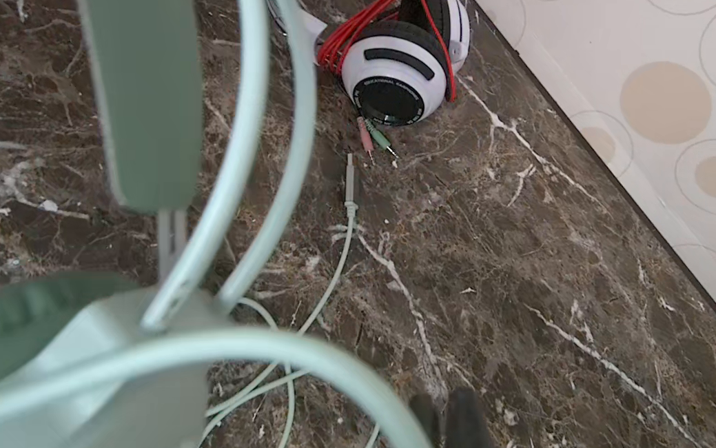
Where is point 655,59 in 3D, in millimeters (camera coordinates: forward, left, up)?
(466, -344, 176)

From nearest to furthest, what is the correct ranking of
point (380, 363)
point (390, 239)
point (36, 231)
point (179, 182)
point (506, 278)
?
point (179, 182) < point (36, 231) < point (380, 363) < point (390, 239) < point (506, 278)

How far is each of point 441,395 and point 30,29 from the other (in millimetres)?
422

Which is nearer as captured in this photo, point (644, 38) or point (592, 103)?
point (644, 38)

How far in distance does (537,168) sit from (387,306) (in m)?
0.244

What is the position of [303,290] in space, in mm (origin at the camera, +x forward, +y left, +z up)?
(401, 40, -48)

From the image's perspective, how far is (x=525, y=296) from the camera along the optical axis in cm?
46.9

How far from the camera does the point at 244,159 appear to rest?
0.108m

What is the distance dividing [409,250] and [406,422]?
1.204ft

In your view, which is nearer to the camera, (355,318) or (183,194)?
(183,194)

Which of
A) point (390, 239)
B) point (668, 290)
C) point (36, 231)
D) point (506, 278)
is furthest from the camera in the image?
point (668, 290)

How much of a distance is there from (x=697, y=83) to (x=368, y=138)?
1.230 feet

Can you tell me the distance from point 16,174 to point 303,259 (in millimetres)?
200

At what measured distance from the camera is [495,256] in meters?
0.468

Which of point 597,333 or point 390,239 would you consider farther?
point 597,333

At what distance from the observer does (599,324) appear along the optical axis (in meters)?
0.490

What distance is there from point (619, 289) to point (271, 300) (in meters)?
0.390

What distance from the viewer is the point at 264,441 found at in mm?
369

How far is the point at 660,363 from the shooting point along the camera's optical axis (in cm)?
50.5

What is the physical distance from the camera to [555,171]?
52.7cm

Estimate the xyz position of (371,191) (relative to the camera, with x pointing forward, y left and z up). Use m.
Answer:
(0.443, -0.015, 0.030)

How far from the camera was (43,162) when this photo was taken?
0.368m

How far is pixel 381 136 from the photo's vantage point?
0.453 m
